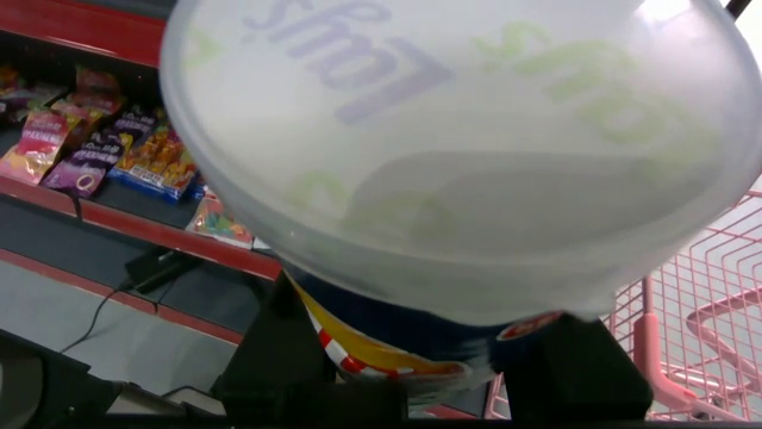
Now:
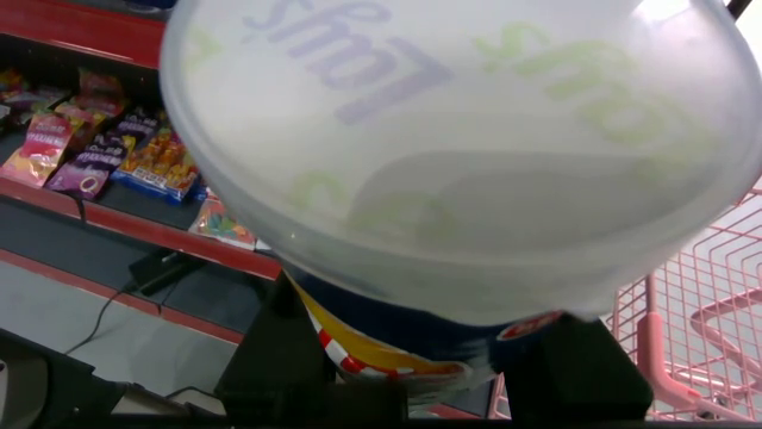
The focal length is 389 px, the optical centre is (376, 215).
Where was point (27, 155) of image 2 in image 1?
[23, 152]
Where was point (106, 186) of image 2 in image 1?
[103, 184]
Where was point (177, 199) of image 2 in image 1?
[175, 198]
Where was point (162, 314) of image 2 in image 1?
[159, 312]
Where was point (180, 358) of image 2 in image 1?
[176, 356]
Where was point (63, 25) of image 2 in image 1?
[60, 22]
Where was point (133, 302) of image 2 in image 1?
[130, 300]
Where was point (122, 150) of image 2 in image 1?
[118, 148]
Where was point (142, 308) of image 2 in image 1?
[138, 306]
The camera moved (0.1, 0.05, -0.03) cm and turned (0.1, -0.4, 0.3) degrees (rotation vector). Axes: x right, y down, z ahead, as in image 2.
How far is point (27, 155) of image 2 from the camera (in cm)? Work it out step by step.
Same point in image 1: (23, 152)
Lens distortion: small
Without the rotation = (23, 152) rotated by (-0.1, 0.4, -0.3) degrees = (28, 155)
Disparity in x = 28 - 27 = 1 px, too small to triangulate
Depth by eye ~ 77.8 cm
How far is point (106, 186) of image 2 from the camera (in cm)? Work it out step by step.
Same point in image 1: (103, 184)
Lens distortion: small
Without the rotation = (103, 184) rotated by (-0.1, 0.4, -0.3) degrees = (107, 186)
Disparity in x = 107 - 106 = 1 px, too small to triangulate
Depth by eye ~ 74.9 cm
